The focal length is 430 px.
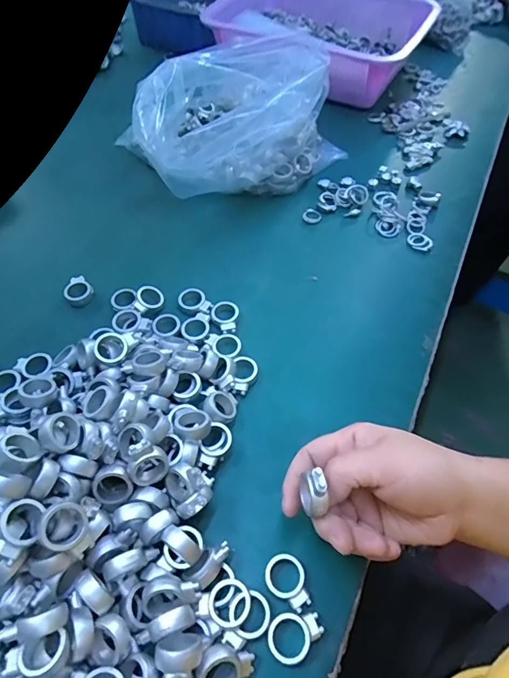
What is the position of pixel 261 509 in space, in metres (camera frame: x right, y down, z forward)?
(0.005, 0.126, 0.316)

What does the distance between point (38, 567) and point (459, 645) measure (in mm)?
347

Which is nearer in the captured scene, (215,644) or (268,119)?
(215,644)

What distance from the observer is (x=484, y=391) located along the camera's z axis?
1.136 m

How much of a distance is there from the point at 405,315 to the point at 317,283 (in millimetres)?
92

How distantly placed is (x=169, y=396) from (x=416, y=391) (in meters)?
0.209

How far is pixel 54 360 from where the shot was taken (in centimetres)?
37.0

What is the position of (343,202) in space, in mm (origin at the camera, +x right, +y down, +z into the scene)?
(103, -158, 497)

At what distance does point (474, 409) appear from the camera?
108.9 cm

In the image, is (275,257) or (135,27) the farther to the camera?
(135,27)

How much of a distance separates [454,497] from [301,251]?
28.9 centimetres

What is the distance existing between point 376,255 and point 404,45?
19.68 inches

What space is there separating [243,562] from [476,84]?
74.8 cm

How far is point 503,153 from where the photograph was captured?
91.8cm

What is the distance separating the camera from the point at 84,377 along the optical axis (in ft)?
1.145

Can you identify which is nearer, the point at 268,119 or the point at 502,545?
the point at 502,545

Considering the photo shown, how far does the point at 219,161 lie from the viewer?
0.490 metres

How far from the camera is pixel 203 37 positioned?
65.5 centimetres

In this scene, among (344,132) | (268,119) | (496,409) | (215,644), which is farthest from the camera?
(496,409)

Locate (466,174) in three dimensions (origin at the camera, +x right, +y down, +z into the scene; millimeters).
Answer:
(263, -204, 530)

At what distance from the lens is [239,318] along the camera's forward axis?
15.82 inches

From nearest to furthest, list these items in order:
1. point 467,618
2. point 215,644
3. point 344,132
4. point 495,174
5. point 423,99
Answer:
point 215,644
point 467,618
point 344,132
point 423,99
point 495,174

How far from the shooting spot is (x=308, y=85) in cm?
45.5
